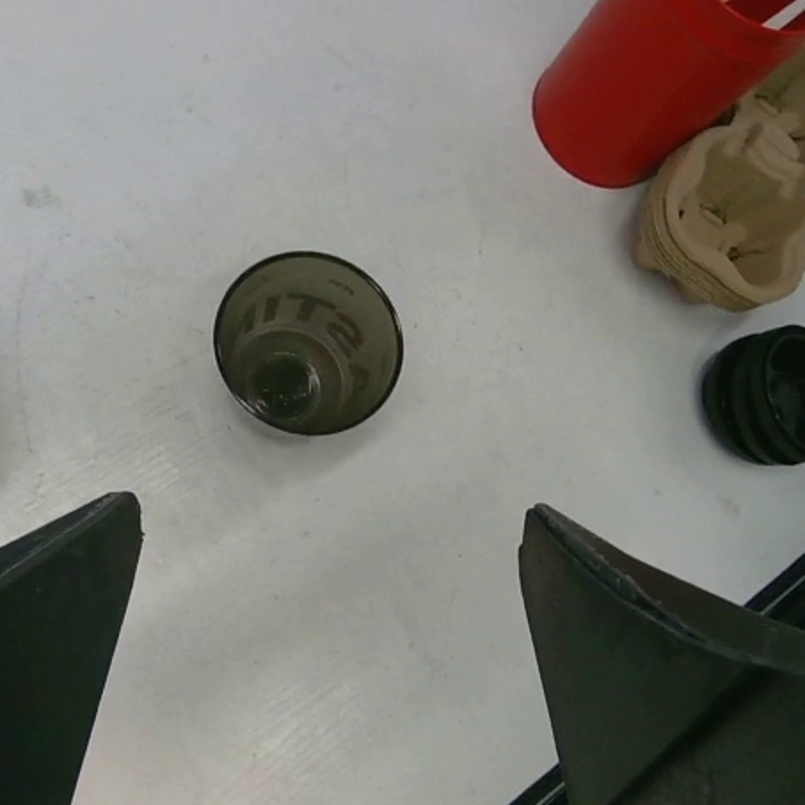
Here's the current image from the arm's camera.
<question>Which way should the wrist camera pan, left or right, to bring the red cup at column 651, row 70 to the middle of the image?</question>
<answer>right</answer>
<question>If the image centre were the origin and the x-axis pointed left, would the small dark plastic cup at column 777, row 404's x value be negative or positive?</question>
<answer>negative</answer>
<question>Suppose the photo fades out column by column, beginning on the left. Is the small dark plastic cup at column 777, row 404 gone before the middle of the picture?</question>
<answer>no</answer>
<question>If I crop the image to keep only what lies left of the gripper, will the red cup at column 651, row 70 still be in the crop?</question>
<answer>no</answer>
